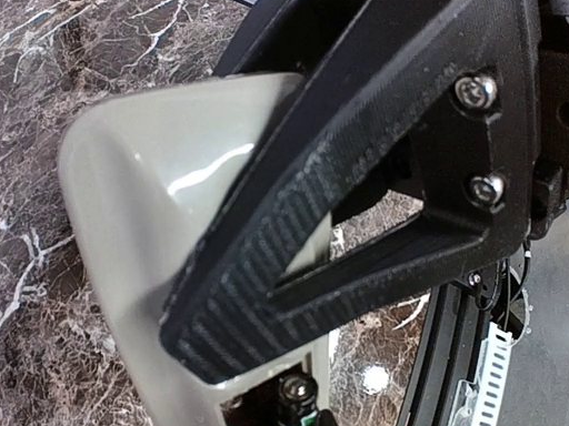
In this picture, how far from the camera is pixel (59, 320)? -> About 24.6 cm
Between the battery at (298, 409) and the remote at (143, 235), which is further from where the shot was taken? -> The battery
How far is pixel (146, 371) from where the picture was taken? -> About 6.2 cm
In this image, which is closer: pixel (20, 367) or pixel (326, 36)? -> Pixel (326, 36)
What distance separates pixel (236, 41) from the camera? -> About 8.3 cm
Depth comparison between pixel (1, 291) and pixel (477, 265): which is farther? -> Pixel (1, 291)
